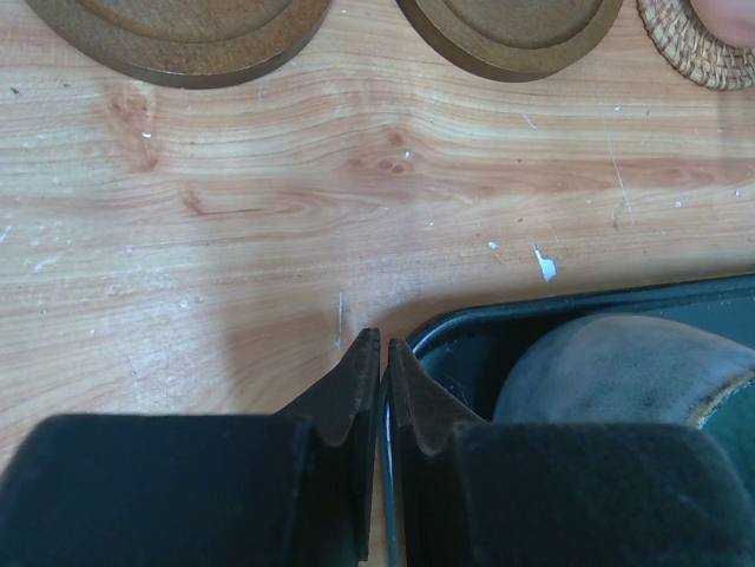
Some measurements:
(1) The tan woven coaster seen at x=697, y=46, relative to the gripper: left side or right side?
Solution: right
(2) At what distance from the camera does the tan woven coaster seen at x=697, y=46 appear?
Solution: 212 millimetres
